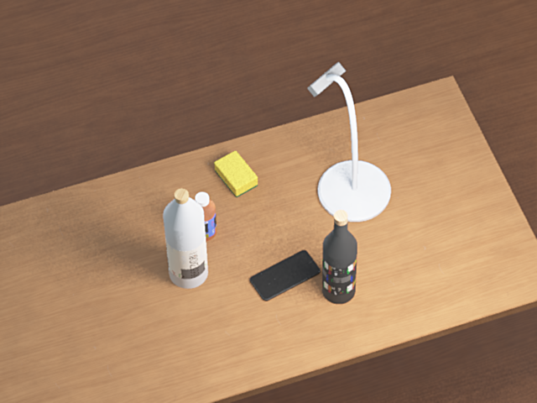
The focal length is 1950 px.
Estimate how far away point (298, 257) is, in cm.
443.5
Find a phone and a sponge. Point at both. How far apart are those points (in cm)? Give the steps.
Phone: pixel (284, 275), depth ≈ 440.7 cm
Sponge: pixel (236, 174), depth ≈ 453.3 cm
Gap across the image ≈ 25.7 cm
Depth gap = 453.3 - 440.7 = 12.6 cm
Straight-line distance = √(gap across the image² + depth gap²) = √(25.7² + 12.6²) = 28.6 cm
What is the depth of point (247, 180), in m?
4.521
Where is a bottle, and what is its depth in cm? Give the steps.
Location: (339, 262)
Opposite edges: (322, 257), (357, 257)
Span in pixels = 357 - 322 = 35 px
True span ≈ 7.5 cm
Distance from the camera = focal length · true span / span in pixels = 1950 · 7.5 / 35 = 417.9 cm
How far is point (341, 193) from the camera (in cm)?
452.0
